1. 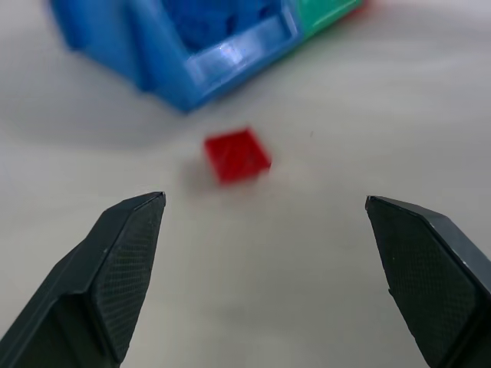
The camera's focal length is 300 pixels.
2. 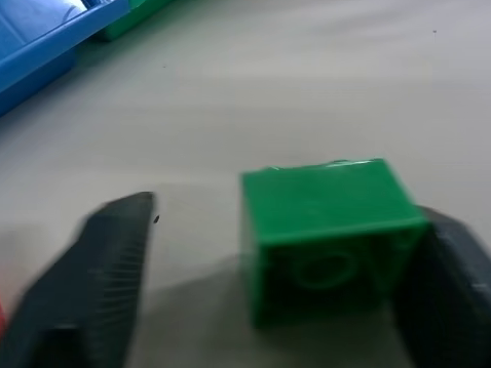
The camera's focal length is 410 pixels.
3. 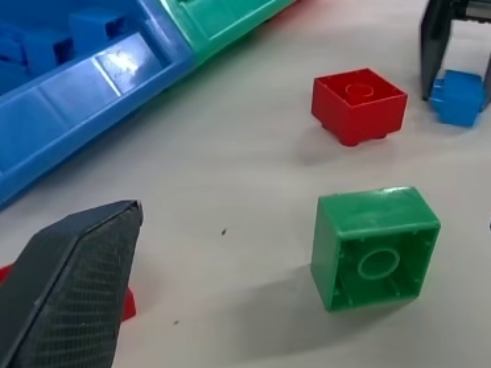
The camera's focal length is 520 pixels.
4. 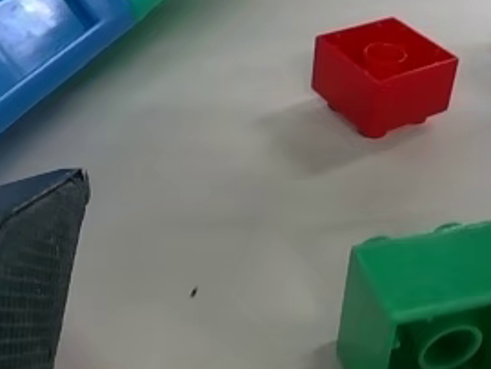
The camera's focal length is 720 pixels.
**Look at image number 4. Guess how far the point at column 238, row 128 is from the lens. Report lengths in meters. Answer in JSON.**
{"estimate_m": 0.221}

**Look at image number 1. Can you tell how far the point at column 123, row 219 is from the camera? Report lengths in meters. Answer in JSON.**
{"estimate_m": 0.072}

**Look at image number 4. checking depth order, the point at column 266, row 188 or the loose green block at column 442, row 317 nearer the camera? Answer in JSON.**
{"estimate": "loose green block at column 442, row 317"}

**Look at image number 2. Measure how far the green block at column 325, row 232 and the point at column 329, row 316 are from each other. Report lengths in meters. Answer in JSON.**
{"estimate_m": 0.030}

